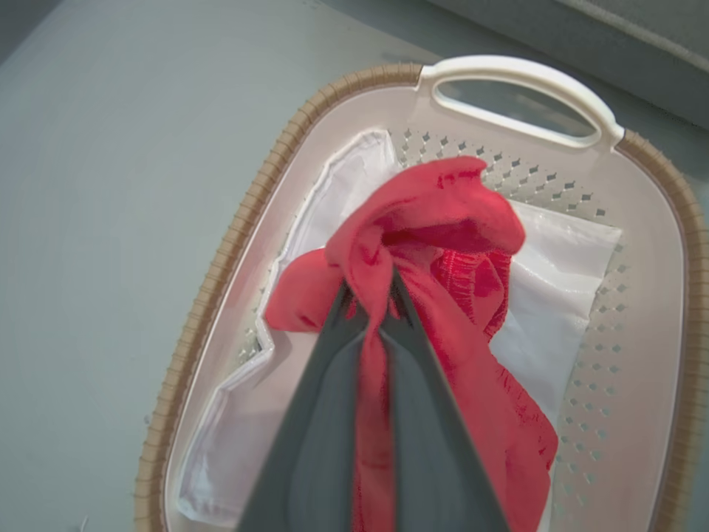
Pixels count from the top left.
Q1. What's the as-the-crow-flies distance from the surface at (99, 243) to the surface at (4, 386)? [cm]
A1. 14.5 cm

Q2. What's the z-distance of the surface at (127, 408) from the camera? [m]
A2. 0.295 m.

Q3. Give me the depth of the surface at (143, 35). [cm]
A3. Looks like 39.6 cm.

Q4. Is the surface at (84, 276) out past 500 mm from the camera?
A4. No

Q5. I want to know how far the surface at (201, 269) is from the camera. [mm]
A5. It's roughly 328 mm from the lens.

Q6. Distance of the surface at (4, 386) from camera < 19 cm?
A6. No

